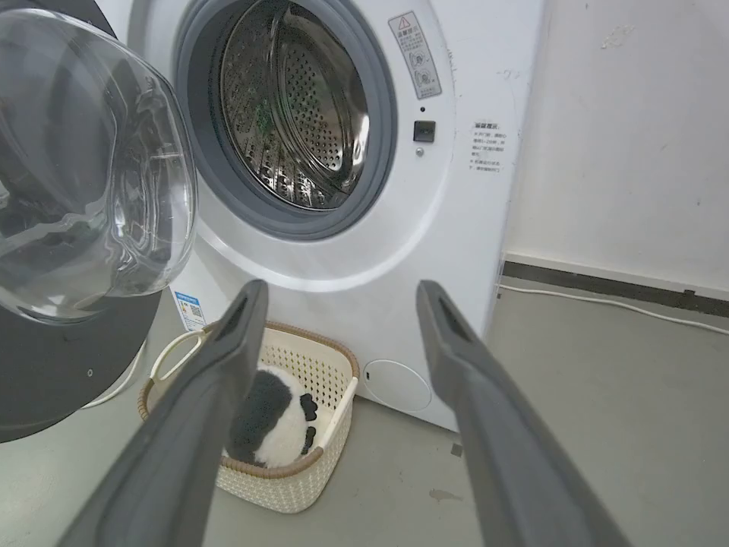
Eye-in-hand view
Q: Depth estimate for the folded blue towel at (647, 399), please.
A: No folded blue towel visible
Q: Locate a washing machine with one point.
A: (381, 229)
